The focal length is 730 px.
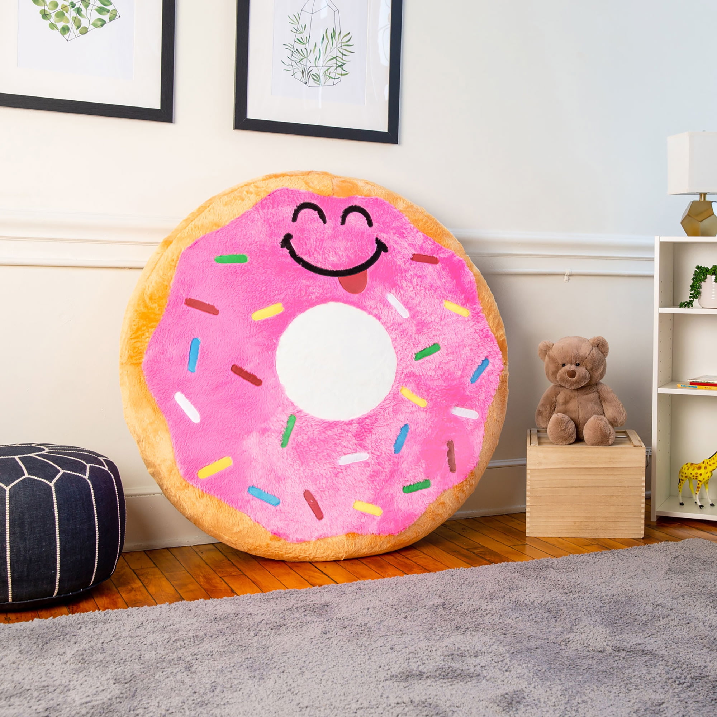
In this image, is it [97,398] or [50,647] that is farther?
[97,398]

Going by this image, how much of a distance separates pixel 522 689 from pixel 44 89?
165cm

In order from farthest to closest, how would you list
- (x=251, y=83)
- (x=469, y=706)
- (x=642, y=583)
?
(x=251, y=83) > (x=642, y=583) > (x=469, y=706)

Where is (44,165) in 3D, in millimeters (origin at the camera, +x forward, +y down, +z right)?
(1764, -466, -756)

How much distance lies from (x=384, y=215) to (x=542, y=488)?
2.82 ft

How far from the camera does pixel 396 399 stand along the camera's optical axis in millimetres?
1873

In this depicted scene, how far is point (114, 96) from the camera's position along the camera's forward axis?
180 centimetres

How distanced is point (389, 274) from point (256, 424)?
51 cm

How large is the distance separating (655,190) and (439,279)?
104 centimetres

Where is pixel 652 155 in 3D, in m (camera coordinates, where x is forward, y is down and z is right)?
(2.47, -0.69, 0.99)

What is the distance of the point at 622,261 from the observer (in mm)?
2445

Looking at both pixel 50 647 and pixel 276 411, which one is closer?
pixel 50 647

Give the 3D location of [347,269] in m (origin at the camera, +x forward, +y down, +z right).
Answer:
(1.85, -0.22, -0.03)

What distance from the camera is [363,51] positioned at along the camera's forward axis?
2.04 meters

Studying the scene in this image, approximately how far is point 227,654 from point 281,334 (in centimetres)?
78

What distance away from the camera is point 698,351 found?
2359 mm

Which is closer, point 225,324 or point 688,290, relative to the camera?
point 225,324

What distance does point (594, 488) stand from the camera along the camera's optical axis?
6.59 ft

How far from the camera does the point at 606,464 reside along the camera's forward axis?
6.57ft

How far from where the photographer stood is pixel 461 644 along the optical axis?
4.29 feet

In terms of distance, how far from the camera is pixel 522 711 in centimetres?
109

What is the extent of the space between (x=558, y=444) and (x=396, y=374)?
525mm

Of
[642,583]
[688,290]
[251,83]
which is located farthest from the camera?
[688,290]
